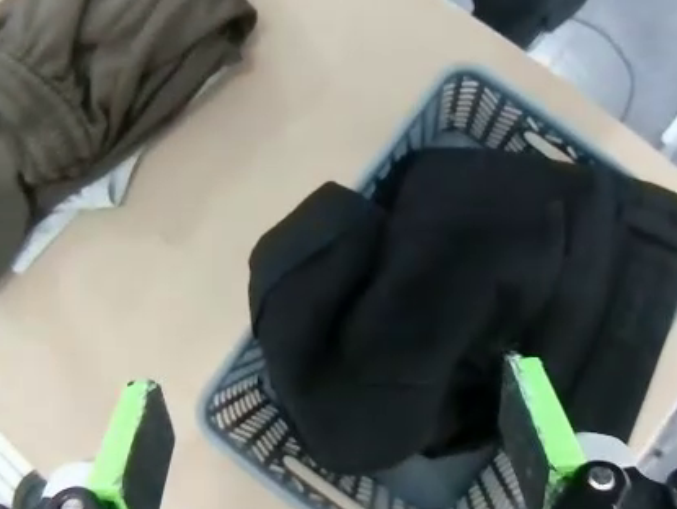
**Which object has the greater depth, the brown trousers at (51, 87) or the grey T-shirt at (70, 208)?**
grey T-shirt

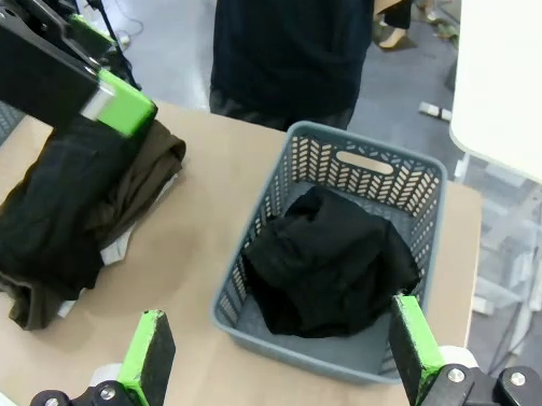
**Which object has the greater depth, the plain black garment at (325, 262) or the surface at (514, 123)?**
surface at (514, 123)

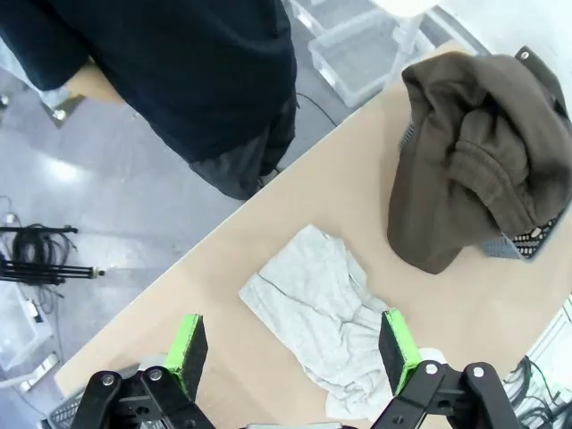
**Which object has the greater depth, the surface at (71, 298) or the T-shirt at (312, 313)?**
surface at (71, 298)

